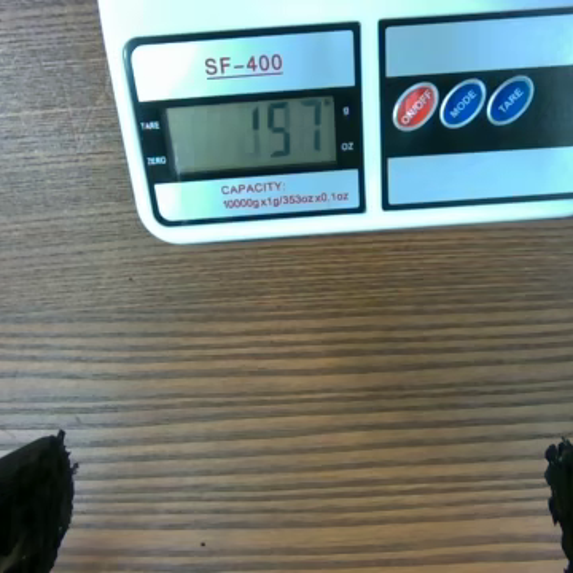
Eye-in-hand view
- The scale seen at [333, 116]: lateral and vertical shift needed to align the TCP in cm?
- right by 0.4 centimetres, up by 5.0 centimetres
- Quick check: fingertips to the scale seen at [333, 116], along the approach axis, how far in cm?
- 9.2 centimetres
- Which direction along each gripper axis, and how far, to get the fingertips on the display seen at [255, 134] in cm?
- left by 2.0 centimetres, up by 4.5 centimetres, forward by 9.1 centimetres
